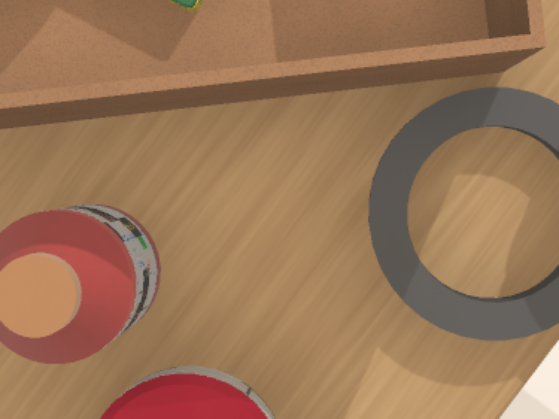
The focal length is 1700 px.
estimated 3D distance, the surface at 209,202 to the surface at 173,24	7.9 cm.
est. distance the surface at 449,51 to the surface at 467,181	17.7 cm.
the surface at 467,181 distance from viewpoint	75.1 cm.
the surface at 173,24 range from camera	75.1 cm.
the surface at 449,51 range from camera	58.0 cm.
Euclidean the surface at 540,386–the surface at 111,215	90.5 cm.
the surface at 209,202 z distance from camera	75.6 cm.
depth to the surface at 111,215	71.3 cm.
